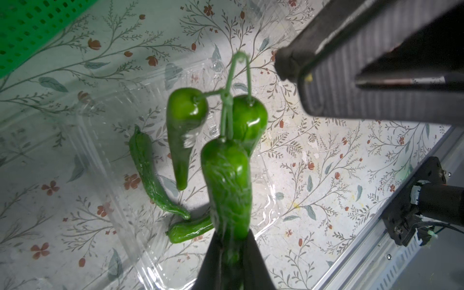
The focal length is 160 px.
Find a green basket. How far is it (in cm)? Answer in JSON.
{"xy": [44, 22], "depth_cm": 13.7}
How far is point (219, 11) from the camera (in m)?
0.213
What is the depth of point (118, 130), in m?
0.174
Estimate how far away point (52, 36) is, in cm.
15.0
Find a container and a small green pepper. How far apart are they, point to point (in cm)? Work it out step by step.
Container: pixel (100, 129), depth ≈ 16.9 cm
Small green pepper: pixel (141, 149), depth ≈ 16.2 cm
Gap across the image ≈ 5.0 cm
Depth gap = 16.9 - 16.2 = 0.7 cm
Straight-line distance = √(gap across the image² + depth gap²) = √(5.0² + 0.7²) = 5.0 cm
